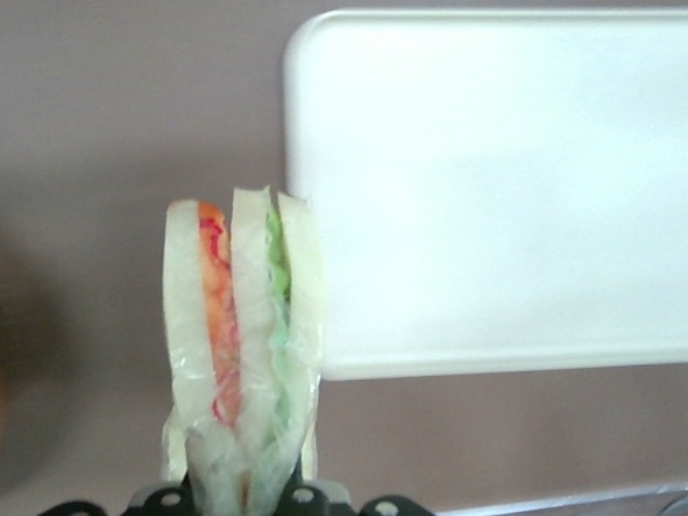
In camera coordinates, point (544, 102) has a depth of 38 cm.
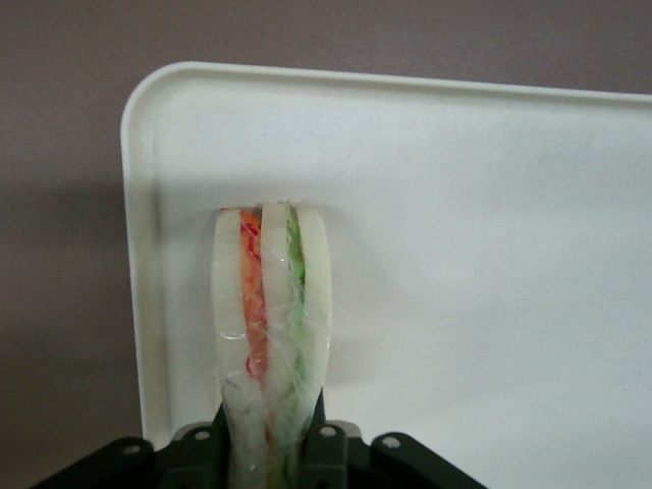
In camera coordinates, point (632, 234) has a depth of 23 cm.
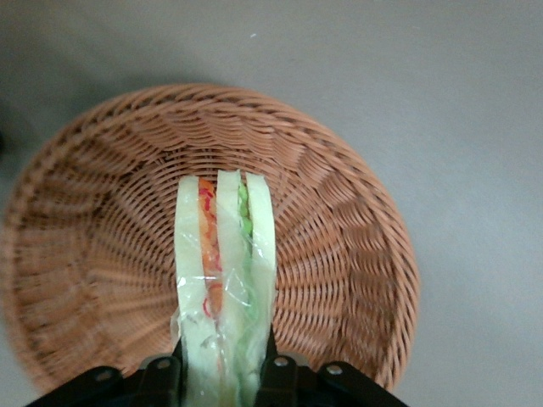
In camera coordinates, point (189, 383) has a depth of 12 cm.
